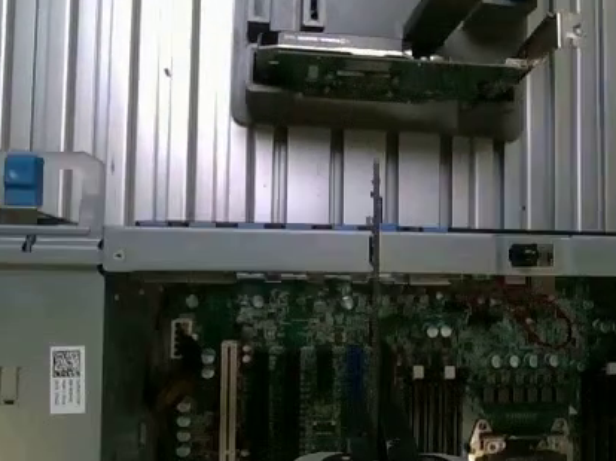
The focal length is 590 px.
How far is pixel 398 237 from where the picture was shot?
23.8cm

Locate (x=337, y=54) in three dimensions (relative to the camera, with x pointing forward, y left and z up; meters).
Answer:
(0.333, -0.017, 0.099)

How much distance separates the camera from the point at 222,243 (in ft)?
0.75

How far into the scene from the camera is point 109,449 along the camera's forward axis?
0.783ft

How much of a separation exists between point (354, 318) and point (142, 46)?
9.20 inches

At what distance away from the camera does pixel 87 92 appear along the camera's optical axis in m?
0.40

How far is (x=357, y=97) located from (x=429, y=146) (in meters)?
0.07

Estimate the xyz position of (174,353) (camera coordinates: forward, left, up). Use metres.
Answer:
(0.366, 0.083, -0.077)

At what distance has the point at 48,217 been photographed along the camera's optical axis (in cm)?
24.0

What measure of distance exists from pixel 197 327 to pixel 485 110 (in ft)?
0.82

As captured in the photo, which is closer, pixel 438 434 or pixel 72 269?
pixel 72 269

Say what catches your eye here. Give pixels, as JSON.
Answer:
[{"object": "ram", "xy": [377, 278]}]

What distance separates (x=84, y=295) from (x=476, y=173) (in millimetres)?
293

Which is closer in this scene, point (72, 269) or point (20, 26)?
point (72, 269)

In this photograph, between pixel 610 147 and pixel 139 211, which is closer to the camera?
pixel 139 211

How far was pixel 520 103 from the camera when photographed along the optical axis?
425 millimetres

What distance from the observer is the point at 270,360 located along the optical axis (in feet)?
1.24

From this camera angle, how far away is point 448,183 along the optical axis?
16.51 inches
